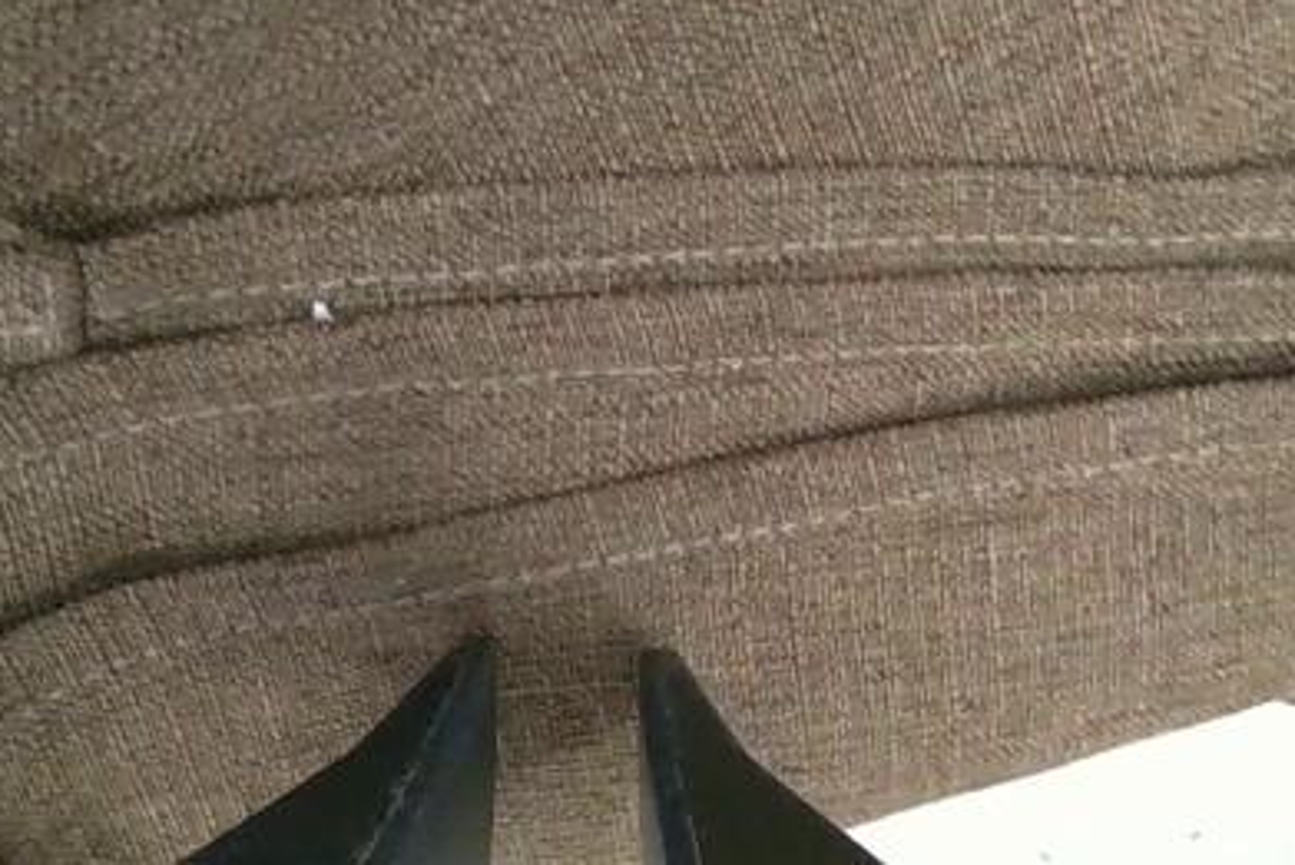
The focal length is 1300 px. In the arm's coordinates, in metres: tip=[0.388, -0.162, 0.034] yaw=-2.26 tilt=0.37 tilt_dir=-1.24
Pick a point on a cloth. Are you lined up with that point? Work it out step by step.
Cloth: pixel (968, 223)
Going straight down, the gripper lands at: (560, 658)
Offset right in the picture ≈ 0.045 m
Offset up in the picture ≈ 0.050 m
Picture right, in the arm's axes = (cos(yaw), sin(yaw)) = (cos(-2.26), sin(-2.26)) = (-0.636, -0.772)
Picture up, in the arm's axes = (-sin(yaw), cos(yaw)) = (0.772, -0.636)
Move = offset right × picture right + offset up × picture up = 0.045 × (-0.636, -0.772) + 0.050 × (0.772, -0.636) = (0.010, -0.067) m
New position = tip + move = (0.388, -0.162) + (0.010, -0.067) = (0.398, -0.229) m
Length of the move = √(0.010² + (-0.067)²) = 0.068 m
Lined up (within 0.02 m)? 0.068 ≥ 0.02, so no
